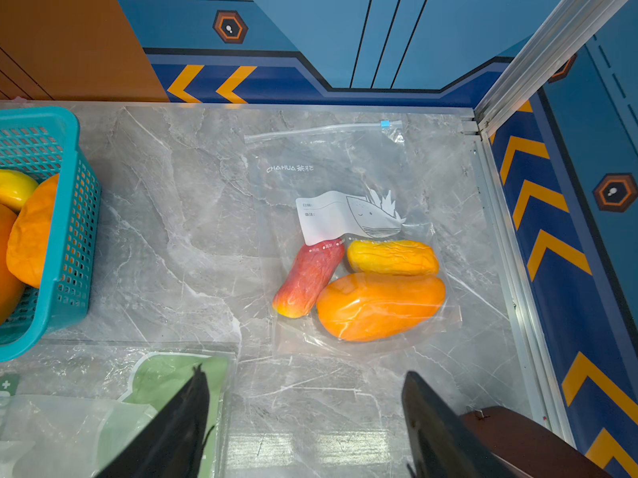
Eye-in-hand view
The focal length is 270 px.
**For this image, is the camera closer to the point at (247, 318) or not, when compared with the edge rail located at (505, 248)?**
Yes

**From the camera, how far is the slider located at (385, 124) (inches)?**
I'd estimate 18.2 in.

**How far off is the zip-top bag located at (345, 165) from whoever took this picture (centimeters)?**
Estimated at 44.0 cm.

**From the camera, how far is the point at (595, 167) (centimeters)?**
I'd estimate 36.3 cm.

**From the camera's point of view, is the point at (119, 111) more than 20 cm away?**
Yes

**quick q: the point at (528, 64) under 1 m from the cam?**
Yes

